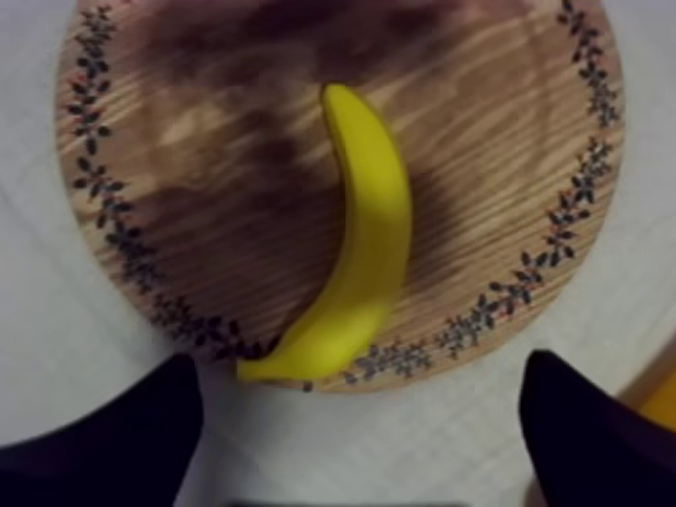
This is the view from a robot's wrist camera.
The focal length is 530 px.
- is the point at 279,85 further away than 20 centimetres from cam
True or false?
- true
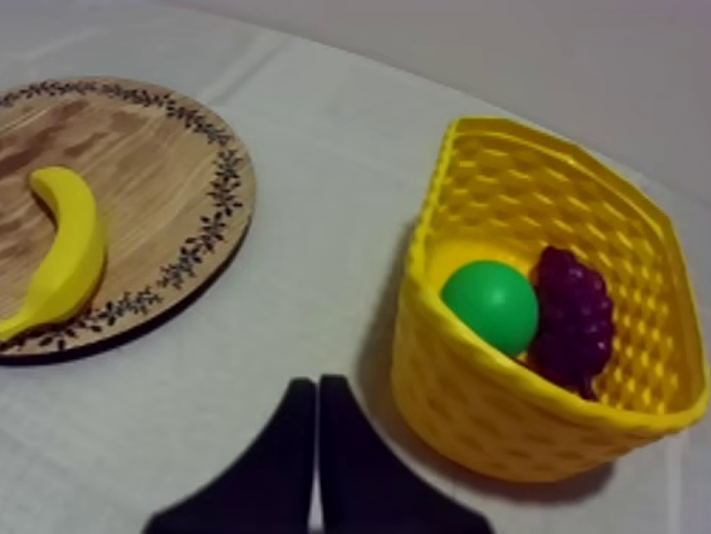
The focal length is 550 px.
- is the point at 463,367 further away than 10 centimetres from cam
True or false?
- true
